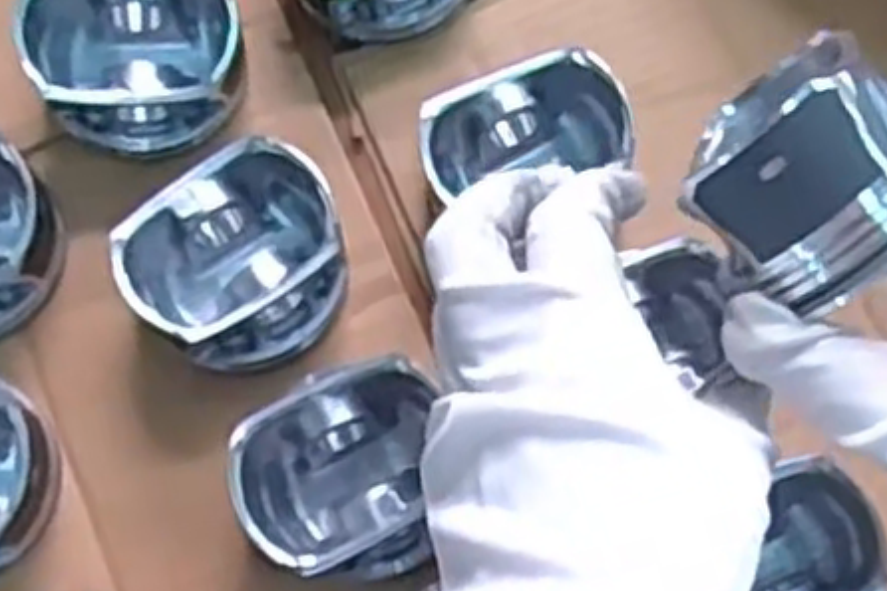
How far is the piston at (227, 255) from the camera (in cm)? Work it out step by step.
Edges: (109, 256), (346, 256)
Physical size: about 8.6 cm
Size in pixels = 346 - 109 = 237 px
Focal length: about 1310 px
Distance = focal length * physical size / size in pixels = 1310 * 8.6 / 237 = 47.5 cm
